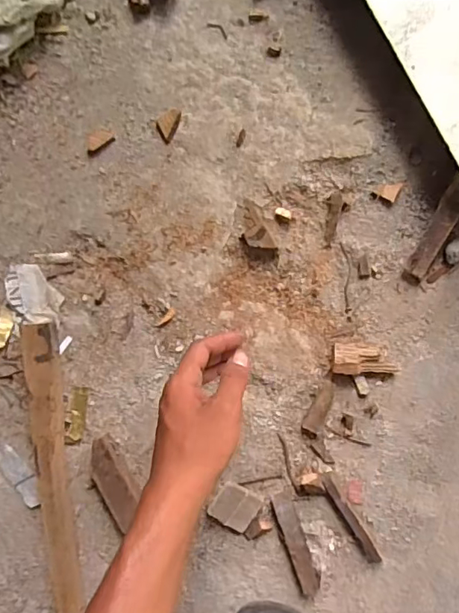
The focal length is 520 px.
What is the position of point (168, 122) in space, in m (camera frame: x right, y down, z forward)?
(-0.057, -0.178, 0.522)

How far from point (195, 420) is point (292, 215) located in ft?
0.819

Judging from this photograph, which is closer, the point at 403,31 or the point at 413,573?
the point at 403,31

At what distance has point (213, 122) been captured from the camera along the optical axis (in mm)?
526

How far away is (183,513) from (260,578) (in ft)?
0.899

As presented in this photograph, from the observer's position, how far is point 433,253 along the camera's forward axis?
0.518m

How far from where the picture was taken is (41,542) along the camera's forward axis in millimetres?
564

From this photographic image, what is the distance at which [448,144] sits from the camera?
477 millimetres

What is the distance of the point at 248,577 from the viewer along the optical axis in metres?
0.560

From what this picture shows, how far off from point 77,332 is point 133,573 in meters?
0.294

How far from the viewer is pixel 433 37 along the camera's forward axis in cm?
46.4

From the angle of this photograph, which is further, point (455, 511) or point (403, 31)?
point (455, 511)

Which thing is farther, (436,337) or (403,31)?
(436,337)

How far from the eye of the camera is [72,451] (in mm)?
561

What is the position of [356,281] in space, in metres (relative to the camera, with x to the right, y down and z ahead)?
(0.136, -0.025, 0.540)

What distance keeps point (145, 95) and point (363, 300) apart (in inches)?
11.79

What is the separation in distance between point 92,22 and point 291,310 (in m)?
0.338

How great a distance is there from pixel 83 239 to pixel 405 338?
348mm

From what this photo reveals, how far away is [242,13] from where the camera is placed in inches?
20.36

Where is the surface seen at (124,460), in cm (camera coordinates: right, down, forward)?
(-10.7, 16.1, 54.6)

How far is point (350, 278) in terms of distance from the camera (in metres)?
0.539
